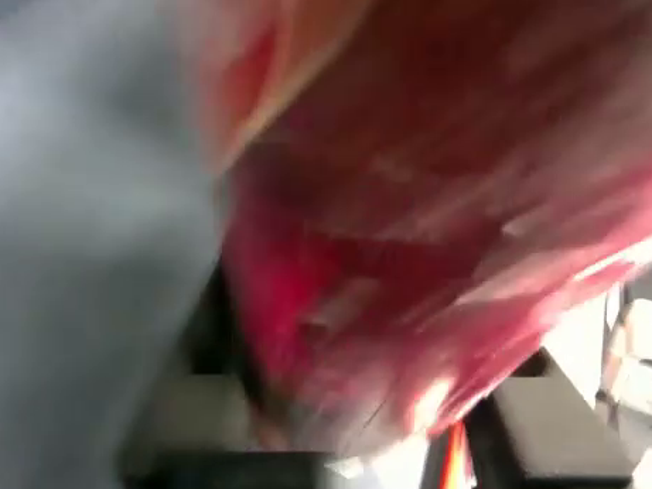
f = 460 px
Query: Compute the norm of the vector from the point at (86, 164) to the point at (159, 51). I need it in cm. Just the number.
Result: 7.9
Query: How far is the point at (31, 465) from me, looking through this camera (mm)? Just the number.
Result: 125
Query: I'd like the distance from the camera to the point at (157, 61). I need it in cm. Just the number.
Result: 22.5
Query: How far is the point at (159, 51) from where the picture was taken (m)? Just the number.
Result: 0.230
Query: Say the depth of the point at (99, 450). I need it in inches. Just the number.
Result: 5.1
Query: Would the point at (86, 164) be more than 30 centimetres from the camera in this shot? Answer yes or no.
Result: No
